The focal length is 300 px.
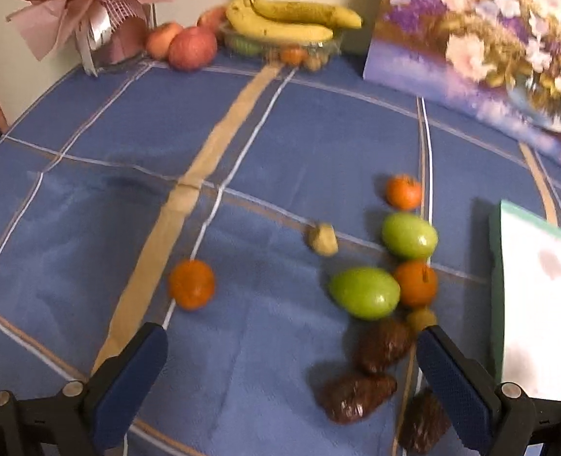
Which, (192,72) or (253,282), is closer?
(253,282)

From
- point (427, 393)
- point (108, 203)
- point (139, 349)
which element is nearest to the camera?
point (139, 349)

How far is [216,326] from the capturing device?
21.1 centimetres

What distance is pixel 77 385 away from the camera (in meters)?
0.062

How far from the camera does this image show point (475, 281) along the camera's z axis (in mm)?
241

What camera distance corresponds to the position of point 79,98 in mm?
371

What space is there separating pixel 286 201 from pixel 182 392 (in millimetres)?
184

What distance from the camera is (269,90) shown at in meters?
0.370

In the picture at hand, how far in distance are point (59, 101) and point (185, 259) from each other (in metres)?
0.406

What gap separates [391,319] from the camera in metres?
0.197

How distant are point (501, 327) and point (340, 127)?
27.6 centimetres

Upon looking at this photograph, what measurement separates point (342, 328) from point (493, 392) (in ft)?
0.527

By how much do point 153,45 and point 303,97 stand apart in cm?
27.2

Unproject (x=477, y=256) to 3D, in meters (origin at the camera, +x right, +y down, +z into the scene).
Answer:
(0.200, 0.028, 0.255)

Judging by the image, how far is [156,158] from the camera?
0.296 metres

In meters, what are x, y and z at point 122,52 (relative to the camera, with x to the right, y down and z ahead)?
(-0.270, -0.300, 0.393)

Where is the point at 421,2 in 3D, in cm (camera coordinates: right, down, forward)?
(19.7, -32.4, 30.1)

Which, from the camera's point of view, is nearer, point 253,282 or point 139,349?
point 139,349

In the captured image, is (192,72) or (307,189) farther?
(192,72)

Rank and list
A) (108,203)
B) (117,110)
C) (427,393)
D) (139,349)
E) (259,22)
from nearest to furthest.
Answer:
1. (139,349)
2. (427,393)
3. (108,203)
4. (117,110)
5. (259,22)

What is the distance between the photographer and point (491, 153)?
1.126 ft

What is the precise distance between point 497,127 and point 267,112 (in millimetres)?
380

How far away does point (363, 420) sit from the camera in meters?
0.177
